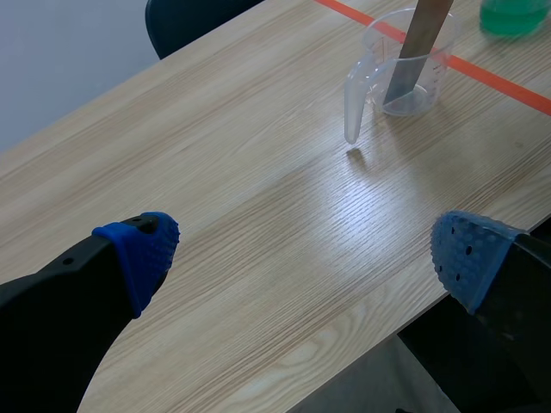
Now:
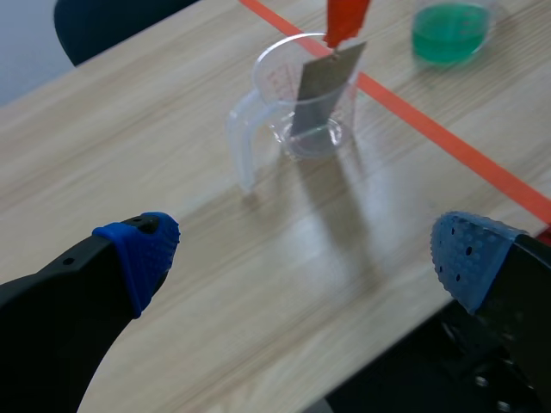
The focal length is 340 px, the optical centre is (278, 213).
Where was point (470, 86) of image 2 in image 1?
[539, 51]
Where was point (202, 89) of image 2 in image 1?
[289, 69]
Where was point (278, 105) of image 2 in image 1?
[391, 63]
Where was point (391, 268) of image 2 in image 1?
[490, 195]
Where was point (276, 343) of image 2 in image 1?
[400, 257]
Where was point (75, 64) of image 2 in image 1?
[161, 58]
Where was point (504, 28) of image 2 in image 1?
out of view
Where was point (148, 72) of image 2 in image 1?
[234, 59]
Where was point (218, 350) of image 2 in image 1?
[349, 265]
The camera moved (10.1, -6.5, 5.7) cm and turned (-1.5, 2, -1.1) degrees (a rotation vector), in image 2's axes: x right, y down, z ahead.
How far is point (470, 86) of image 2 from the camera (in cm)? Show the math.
Same point in image 1: (539, 51)
Lens distortion: small
Corrected for the turn = (539, 51) rotated by (1.5, -2, 1.1) degrees = (527, 49)
Shift in x = 527 - 470 = 57 px
Pixels from centre = 527 - 278 = 249 px
Depth = (focal length * move right - pixels from centre * move ahead) / shift = (340 * 10.1 - 249 * 5.7) / 57 = (3434 - 1419.3) / 57 = 2014.7 / 57 = 35.3 cm
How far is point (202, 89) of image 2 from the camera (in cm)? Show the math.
Same point in image 1: (289, 69)
Lens distortion: small
Corrected for the turn = (289, 69) rotated by (1.5, -2, 1.1) degrees = (280, 59)
Shift in x = 280 - 202 = 78 px
Pixels from centre = 280 - 278 = 2 px
Depth = (focal length * move right - pixels from centre * move ahead) / shift = (340 * 10.1 - 2 * 5.7) / 78 = (3434 - 11.4) / 78 = 3422.6 / 78 = 43.9 cm
